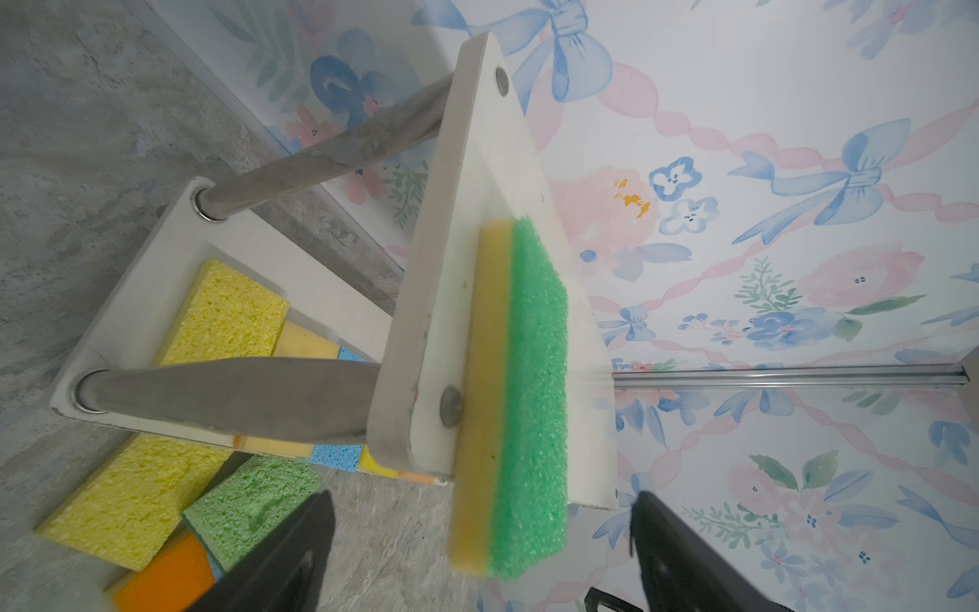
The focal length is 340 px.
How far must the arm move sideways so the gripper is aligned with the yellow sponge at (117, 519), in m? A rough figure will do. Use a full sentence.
The side-to-side move that centers the gripper on the yellow sponge at (117, 519) is 0.29 meters to the left.
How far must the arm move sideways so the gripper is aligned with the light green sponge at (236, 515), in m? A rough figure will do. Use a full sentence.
The side-to-side move that centers the gripper on the light green sponge at (236, 515) is 0.23 meters to the left.
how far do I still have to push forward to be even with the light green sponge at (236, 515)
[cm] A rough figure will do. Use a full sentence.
Counting only the direction the gripper points, the light green sponge at (236, 515) is ahead of the jaw tips by 15 centimeters.
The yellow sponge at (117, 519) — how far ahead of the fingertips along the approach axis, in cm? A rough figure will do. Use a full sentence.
Looking down the gripper's axis, the fingertips are behind the yellow sponge at (117, 519) by 12 centimeters.
